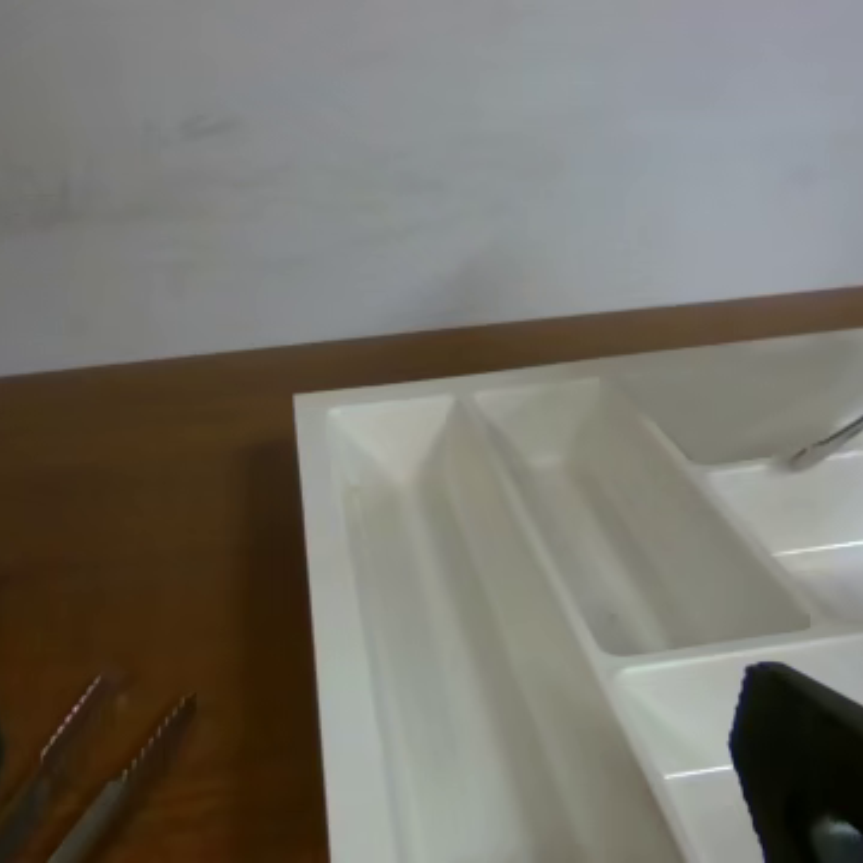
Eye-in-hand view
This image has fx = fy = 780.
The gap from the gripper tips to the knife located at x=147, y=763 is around 23 cm.
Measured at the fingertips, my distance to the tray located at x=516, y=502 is 25 cm.
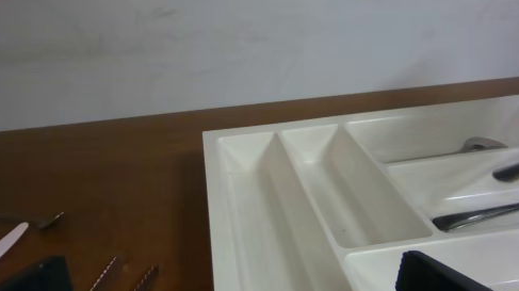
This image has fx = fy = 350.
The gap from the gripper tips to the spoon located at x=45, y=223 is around 36 cm.
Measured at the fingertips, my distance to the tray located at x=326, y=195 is 31 cm.
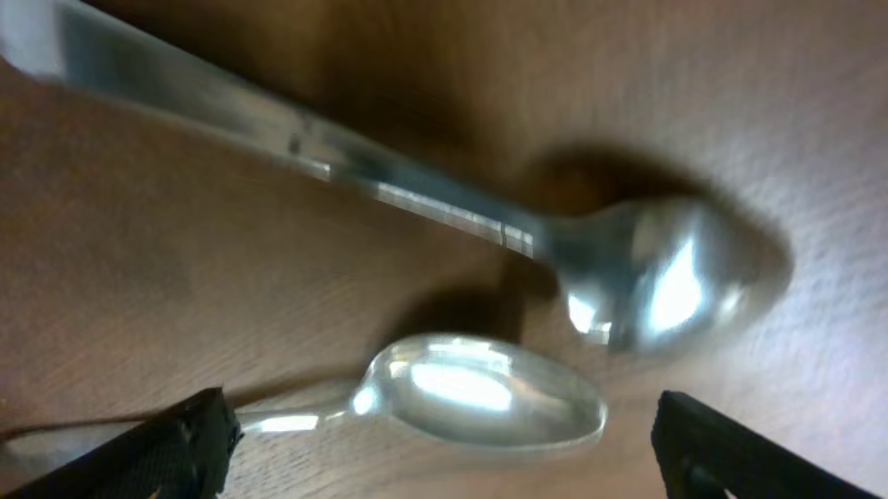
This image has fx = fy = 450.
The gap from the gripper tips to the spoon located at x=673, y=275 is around 6 cm.
